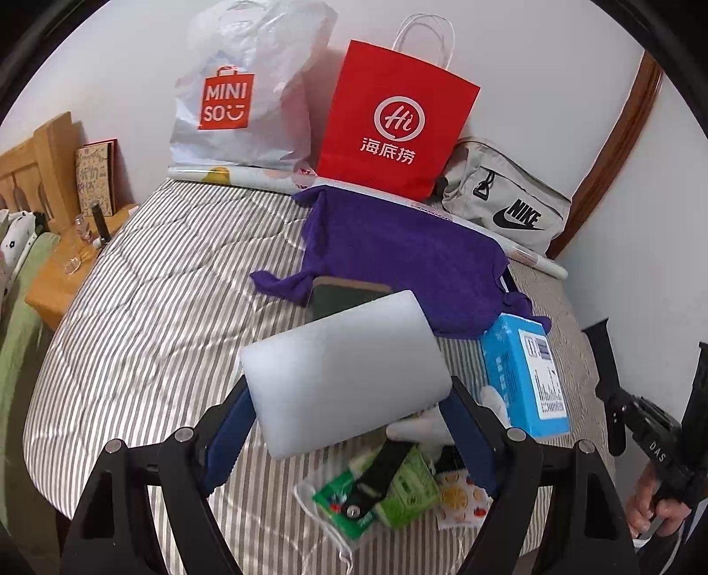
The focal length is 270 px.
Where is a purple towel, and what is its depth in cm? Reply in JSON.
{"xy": [357, 236], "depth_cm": 38.5}
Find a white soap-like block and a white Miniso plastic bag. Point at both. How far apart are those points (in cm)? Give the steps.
White soap-like block: pixel (335, 378), depth: about 10.1 cm
White Miniso plastic bag: pixel (242, 106), depth: about 29.1 cm
Offset across the image: about 35.1 cm
Depth offset = 29.1 - 10.1 = 19.0 cm
Distance = sqrt(offset across the image^2 + depth offset^2) = sqrt(35.1^2 + 19.0^2) = 39.9 cm
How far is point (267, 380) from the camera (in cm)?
10.0
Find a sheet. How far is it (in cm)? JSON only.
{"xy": [146, 346], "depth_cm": 21.4}
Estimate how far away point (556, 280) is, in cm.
54.0
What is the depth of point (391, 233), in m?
0.413
